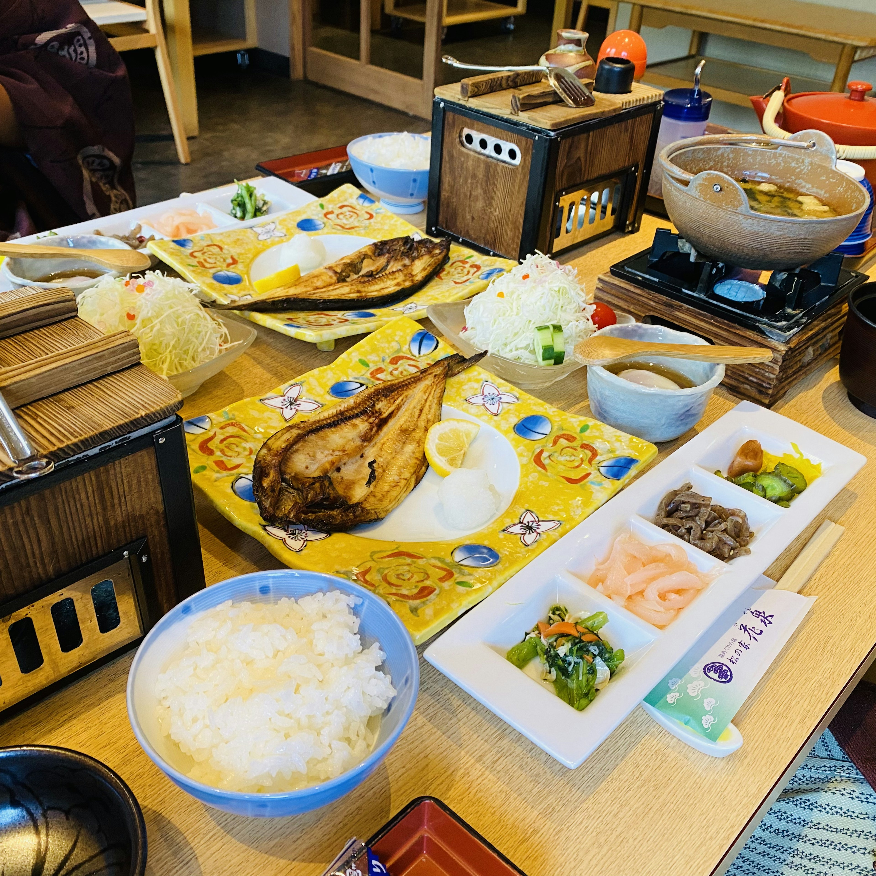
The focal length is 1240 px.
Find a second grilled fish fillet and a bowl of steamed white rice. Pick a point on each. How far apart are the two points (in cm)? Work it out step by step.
Second grilled fish fillet: at (358, 279), depth ~ 91.9 cm
Bowl of steamed white rice: at (274, 690), depth ~ 55.8 cm
Difference in the image plane ~ 23.3 cm
Depth difference = 91.9 - 55.8 = 36.1 cm
Distance = sqrt(difference in the image plane**2 + depth difference**2) = sqrt(23.3**2 + 36.1**2) = 43.0 cm
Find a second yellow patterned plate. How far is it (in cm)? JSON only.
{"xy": [417, 530], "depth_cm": 72.1}
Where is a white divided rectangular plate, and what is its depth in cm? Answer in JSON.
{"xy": [624, 629], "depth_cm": 64.9}
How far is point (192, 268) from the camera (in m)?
0.92
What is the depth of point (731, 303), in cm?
87.1
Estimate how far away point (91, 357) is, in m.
0.59
